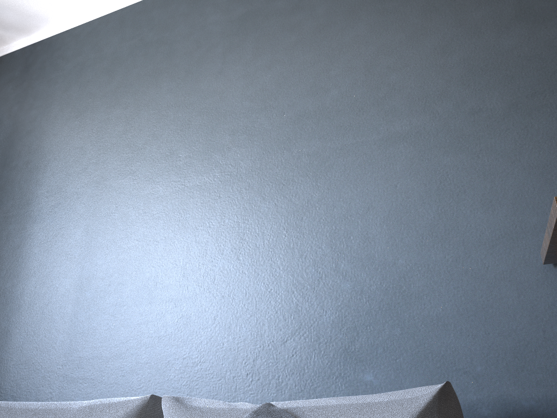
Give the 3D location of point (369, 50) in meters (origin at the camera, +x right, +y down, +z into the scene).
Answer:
(0.38, -0.69, 2.02)

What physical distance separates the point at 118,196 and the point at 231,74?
789 mm

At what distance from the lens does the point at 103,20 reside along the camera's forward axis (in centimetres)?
286

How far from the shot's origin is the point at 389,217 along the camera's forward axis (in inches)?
68.0

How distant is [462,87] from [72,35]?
2.34 meters

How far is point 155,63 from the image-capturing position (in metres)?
2.53

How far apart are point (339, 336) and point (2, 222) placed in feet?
6.43

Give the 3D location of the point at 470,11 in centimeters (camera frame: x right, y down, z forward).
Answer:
(75, -81, 189)

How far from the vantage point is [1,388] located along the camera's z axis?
2.17 m

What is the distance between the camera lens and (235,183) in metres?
2.05

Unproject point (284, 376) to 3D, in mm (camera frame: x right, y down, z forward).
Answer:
(20, 557, 1677)

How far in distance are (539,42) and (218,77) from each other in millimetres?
1357

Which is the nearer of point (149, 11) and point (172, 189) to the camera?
point (172, 189)

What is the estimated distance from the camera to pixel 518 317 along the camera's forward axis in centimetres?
146

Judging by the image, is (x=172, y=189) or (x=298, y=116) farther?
(x=172, y=189)

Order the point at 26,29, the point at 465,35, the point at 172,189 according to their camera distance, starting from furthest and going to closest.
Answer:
the point at 26,29 → the point at 172,189 → the point at 465,35

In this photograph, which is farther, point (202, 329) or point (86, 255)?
point (86, 255)

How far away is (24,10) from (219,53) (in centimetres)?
141

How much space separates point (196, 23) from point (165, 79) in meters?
0.35

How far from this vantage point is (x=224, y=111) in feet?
7.29

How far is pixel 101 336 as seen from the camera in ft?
6.73

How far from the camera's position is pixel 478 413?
1409mm

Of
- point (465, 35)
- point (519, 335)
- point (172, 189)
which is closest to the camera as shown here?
point (519, 335)
